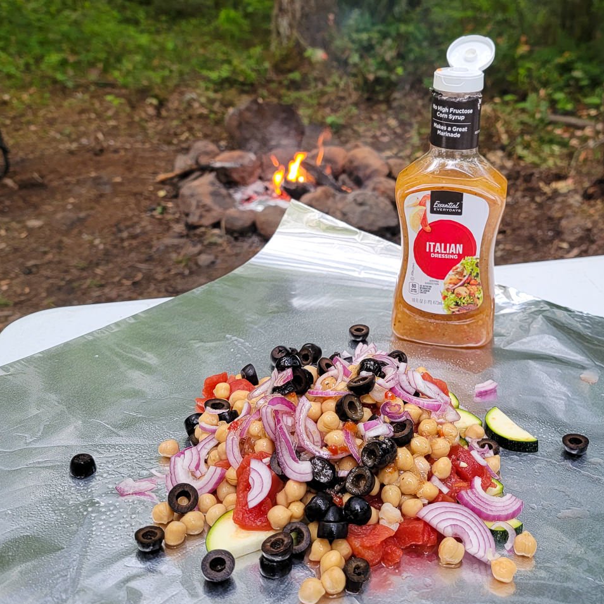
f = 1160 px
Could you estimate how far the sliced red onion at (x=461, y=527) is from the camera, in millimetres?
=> 686 mm
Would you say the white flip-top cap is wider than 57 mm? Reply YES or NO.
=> NO
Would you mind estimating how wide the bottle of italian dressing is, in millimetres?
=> 72 mm
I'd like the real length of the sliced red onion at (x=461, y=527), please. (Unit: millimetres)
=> 49 mm
